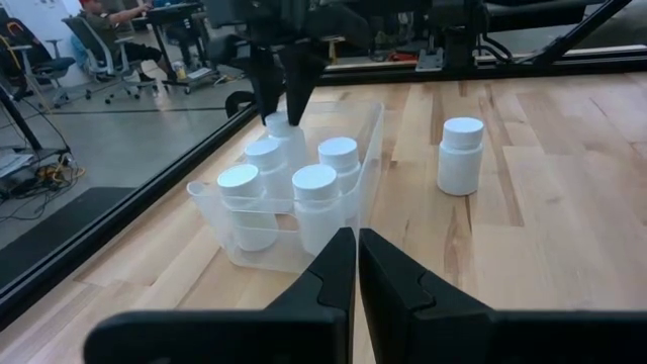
In this image, is the spot at pixel column 546, row 147 over 0.2 m away from the camera? Yes or no? Yes.
From where this photo was taken, how far away is the spot at pixel column 505, row 160? It's about 0.371 m away.
How far back from the lens is the spot at pixel column 162, row 269? Its depth is about 0.286 m.
Is the separation between the spot at pixel column 141, row 195 and the camera under 0.8 m? Yes or no? Yes.
Depth estimate for the spot at pixel column 251, row 192, please. 0.263 m from the camera.
